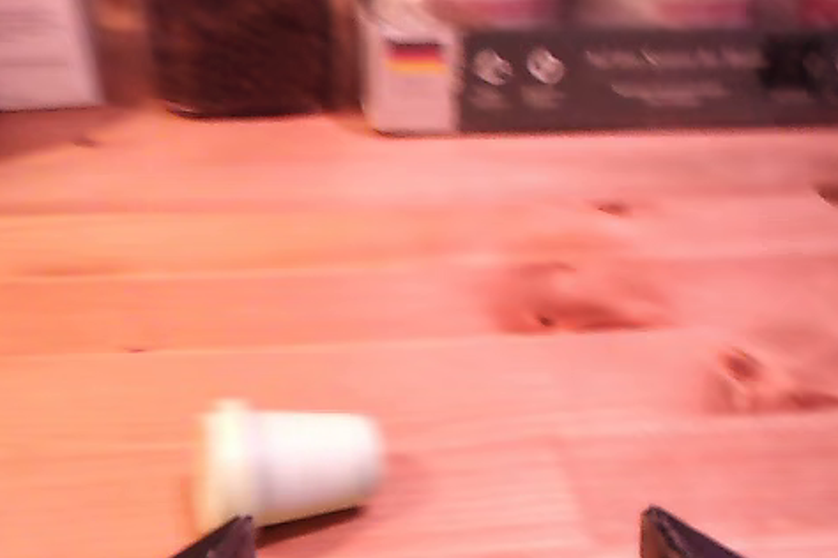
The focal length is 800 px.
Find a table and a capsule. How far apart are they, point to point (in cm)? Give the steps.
Table: at (584, 211), depth ≈ 35.9 cm
Capsule: at (289, 465), depth ≈ 19.8 cm
Offset in the image plane ≈ 14.2 cm
Depth offset = 35.9 - 19.8 = 16.1 cm
Distance = sqrt(offset in the image plane^2 + depth offset^2) = sqrt(14.2^2 + 16.1^2) = 21.5 cm
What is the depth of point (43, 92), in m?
0.417
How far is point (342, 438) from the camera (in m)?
0.205
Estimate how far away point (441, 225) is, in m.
0.345
